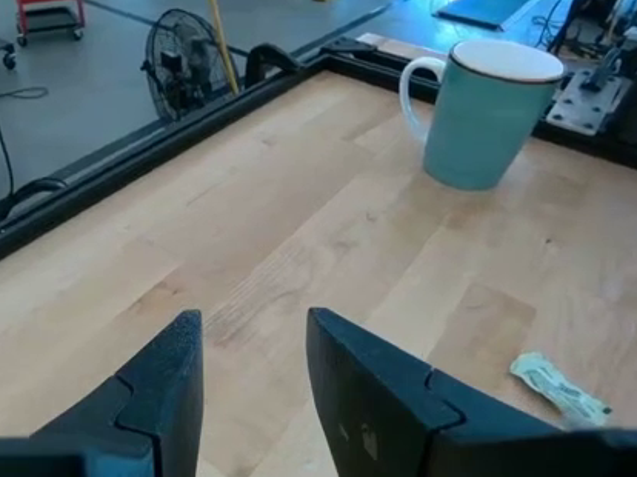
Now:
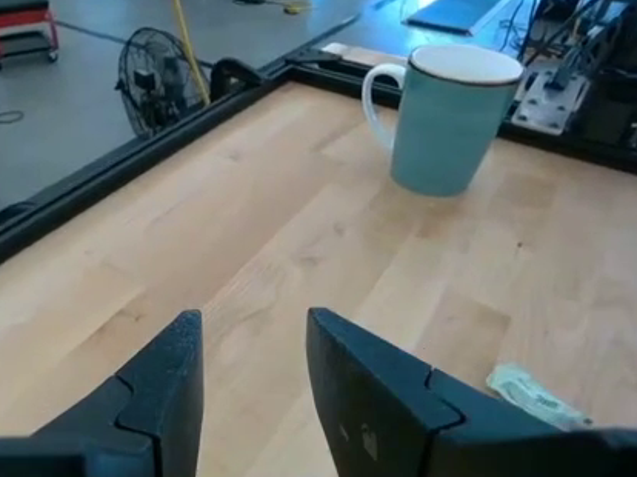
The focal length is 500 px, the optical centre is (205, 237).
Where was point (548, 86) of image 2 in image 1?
[584, 87]
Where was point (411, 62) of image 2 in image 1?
[452, 56]
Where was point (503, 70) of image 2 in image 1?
[544, 68]
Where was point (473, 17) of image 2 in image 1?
[505, 12]
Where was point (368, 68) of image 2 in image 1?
[404, 60]
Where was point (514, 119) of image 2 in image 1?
[549, 118]
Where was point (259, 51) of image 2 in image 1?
[284, 37]
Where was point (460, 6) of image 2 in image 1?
[493, 0]
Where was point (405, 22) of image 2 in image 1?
[435, 14]
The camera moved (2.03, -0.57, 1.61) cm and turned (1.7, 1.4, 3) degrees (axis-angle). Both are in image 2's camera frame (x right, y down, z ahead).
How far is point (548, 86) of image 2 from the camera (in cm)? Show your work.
Same point in image 1: (584, 87)
Lens distortion: small
Without the rotation = (584, 87) rotated by (-1.7, -1.4, -3) degrees = (554, 87)
Shift in x = 554 - 548 = 6 px, too small to triangulate
Depth by eye ~ 62.6 cm
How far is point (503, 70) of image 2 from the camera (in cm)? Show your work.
Same point in image 1: (544, 68)
Lens distortion: small
Without the rotation = (544, 68) rotated by (-1.7, -1.4, -3) degrees = (515, 70)
Shift in x = 515 - 503 = 12 px
Pixels from centre = 515 - 205 = 310 px
Depth = (focal length * move right - pixels from centre * move ahead) / shift = (500 * 2.03 - 310 * 1.61) / 12 = (1015 - 499.1) / 12 = 515.9 / 12 = 43.0 cm
